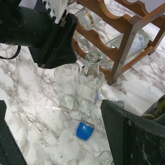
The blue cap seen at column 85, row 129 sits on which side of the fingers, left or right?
For the blue cap seen at column 85, row 129, it's right.

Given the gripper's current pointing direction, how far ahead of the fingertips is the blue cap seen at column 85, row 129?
0.117 metres more.

